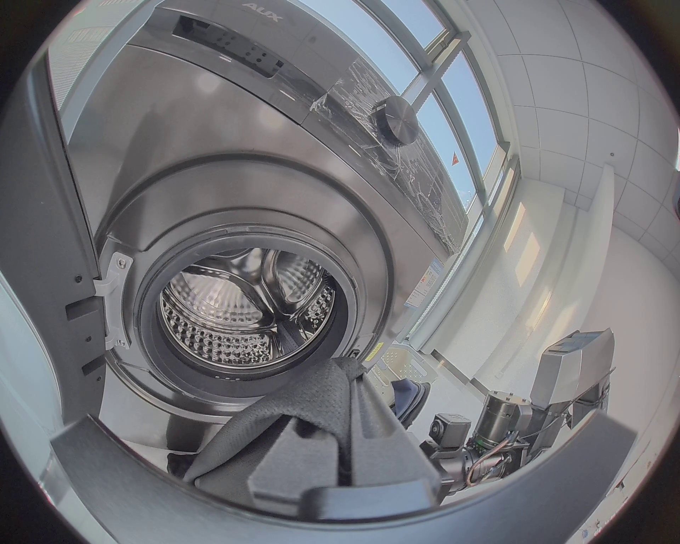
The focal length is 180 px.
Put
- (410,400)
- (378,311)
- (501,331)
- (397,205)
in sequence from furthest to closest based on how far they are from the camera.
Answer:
(501,331), (410,400), (378,311), (397,205)

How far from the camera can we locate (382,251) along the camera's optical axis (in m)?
0.266

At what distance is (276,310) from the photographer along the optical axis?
1.871 feet

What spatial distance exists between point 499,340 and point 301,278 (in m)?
2.305

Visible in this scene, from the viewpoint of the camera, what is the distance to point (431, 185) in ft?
0.791

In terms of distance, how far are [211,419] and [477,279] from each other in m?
2.513

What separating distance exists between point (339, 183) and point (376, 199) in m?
0.053

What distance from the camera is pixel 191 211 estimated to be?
138 mm

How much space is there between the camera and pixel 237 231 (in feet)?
0.522

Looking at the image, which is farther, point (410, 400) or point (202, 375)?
point (410, 400)

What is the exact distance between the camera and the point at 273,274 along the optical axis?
1.672 ft

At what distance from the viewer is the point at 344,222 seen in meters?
0.219

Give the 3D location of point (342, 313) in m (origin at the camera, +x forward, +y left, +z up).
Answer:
(0.306, -0.005, -0.072)

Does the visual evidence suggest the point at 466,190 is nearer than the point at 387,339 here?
No

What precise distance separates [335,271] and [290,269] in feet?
1.103

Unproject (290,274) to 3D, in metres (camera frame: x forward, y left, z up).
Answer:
(0.548, 0.148, -0.010)

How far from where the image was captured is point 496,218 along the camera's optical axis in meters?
1.796

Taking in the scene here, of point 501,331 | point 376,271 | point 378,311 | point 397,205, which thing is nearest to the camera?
point 397,205

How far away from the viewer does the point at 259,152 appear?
0.452 feet

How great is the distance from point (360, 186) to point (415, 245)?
147 millimetres

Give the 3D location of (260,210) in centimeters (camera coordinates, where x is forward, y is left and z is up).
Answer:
(17.0, 7.9, 6.1)

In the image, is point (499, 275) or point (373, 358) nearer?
point (373, 358)

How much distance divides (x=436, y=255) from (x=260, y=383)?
431mm
